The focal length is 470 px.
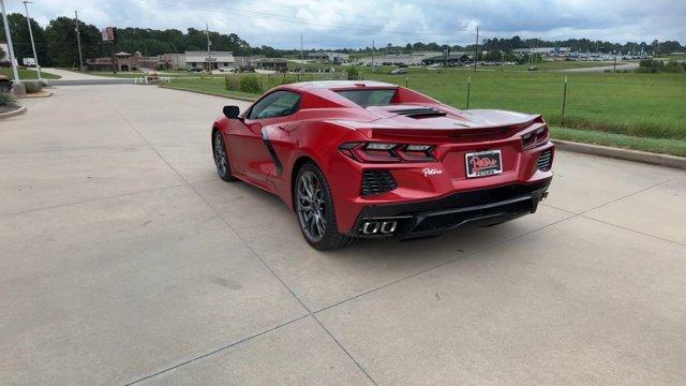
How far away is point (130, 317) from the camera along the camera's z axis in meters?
3.01

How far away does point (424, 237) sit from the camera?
338 centimetres

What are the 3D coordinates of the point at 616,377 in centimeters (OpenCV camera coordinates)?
(137, 93, 237)

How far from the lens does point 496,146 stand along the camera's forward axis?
3498 mm

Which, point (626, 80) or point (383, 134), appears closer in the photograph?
point (383, 134)

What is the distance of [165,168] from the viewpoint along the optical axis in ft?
23.5

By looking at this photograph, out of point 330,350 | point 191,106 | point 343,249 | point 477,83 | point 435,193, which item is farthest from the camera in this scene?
point 477,83

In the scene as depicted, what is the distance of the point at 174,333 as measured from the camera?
2.83 meters

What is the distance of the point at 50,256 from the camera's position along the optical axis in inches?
156

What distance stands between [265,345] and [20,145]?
9.01 m

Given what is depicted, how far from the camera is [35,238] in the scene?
4363 mm

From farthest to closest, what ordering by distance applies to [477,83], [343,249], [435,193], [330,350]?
[477,83], [343,249], [435,193], [330,350]

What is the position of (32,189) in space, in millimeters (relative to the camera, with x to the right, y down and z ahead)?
(-3969, -48, 6043)

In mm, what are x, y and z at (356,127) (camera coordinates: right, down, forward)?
(95, -469, 3363)

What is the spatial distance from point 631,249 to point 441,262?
1633 millimetres

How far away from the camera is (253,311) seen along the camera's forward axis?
121 inches

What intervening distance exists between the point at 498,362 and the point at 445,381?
1.11 ft

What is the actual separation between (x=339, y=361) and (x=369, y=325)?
0.39 meters

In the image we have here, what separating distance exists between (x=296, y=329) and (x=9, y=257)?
274 cm

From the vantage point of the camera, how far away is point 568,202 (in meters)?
5.23

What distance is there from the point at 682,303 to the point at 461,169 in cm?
165

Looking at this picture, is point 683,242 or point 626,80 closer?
point 683,242
